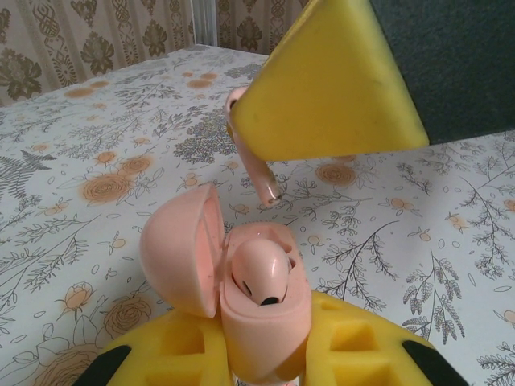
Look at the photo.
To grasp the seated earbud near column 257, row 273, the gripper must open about 13 millimetres.
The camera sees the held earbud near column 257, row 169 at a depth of 84 millimetres.
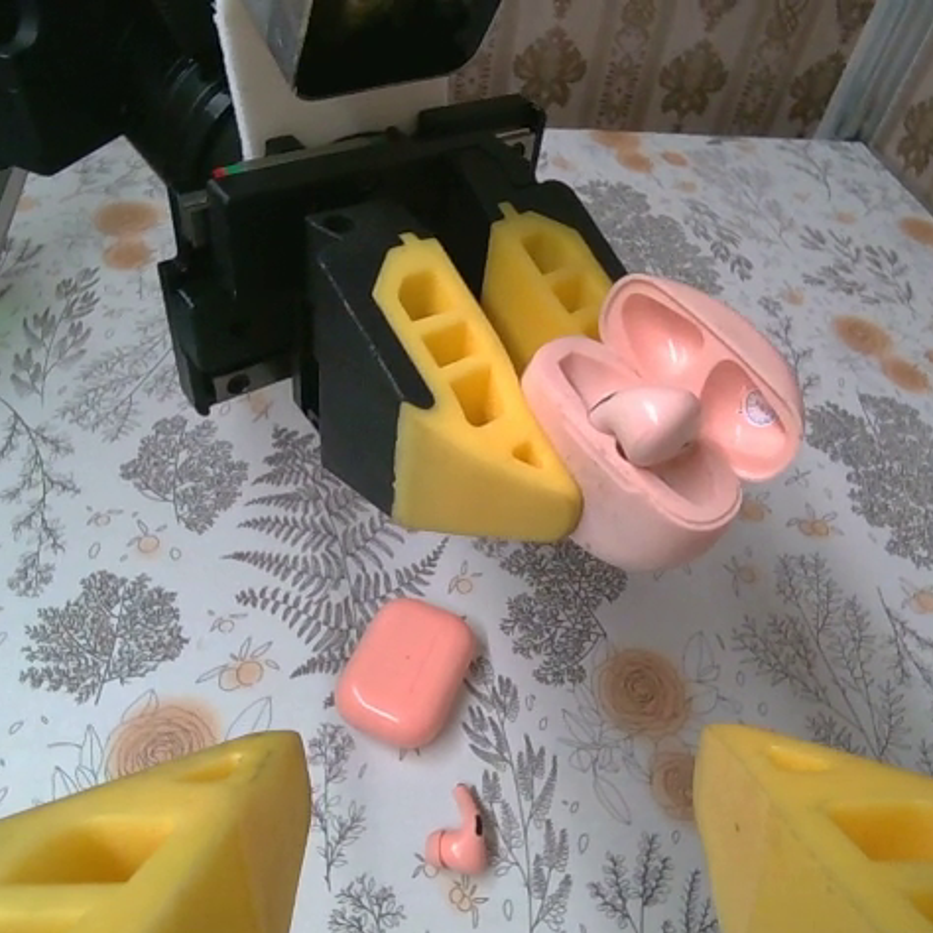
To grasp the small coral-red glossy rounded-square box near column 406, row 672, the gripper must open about 45 millimetres.
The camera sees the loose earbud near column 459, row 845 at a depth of 270 millimetres.
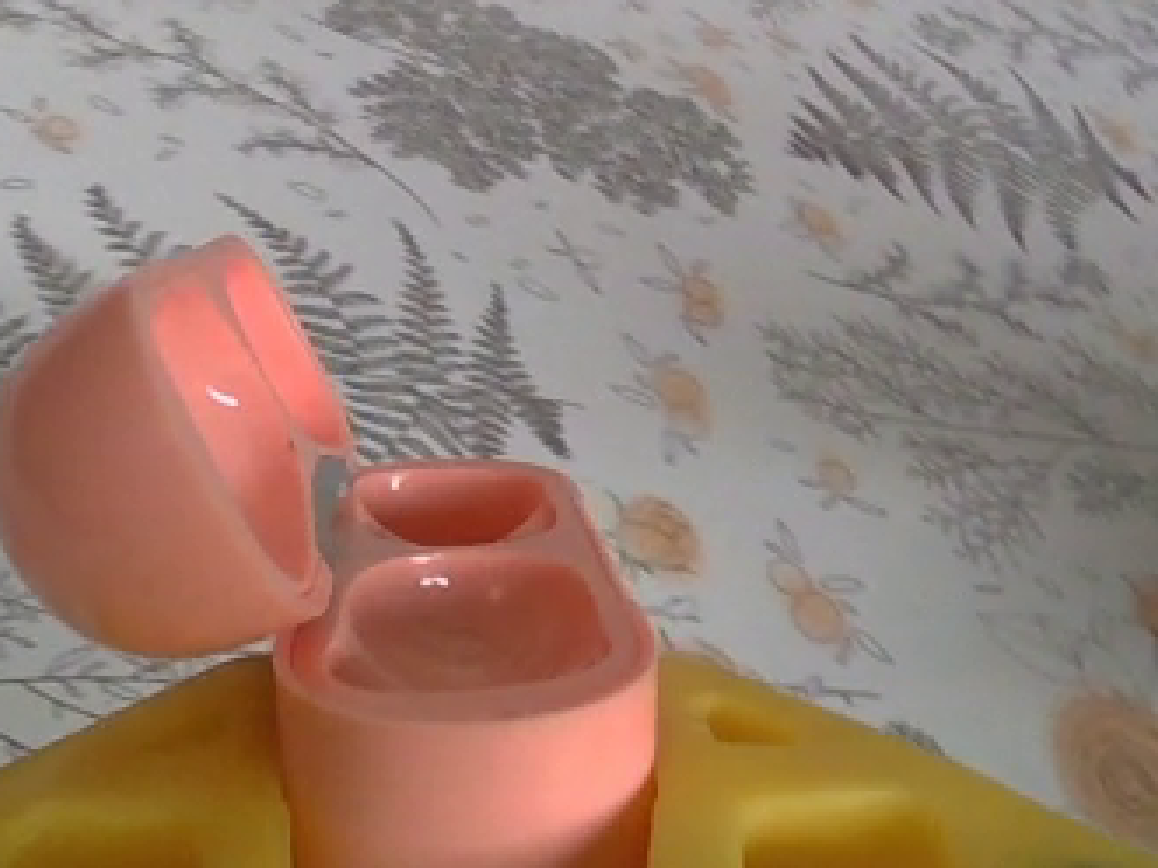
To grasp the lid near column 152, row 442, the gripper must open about 21 millimetres.
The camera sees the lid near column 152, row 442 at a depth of 69 millimetres.
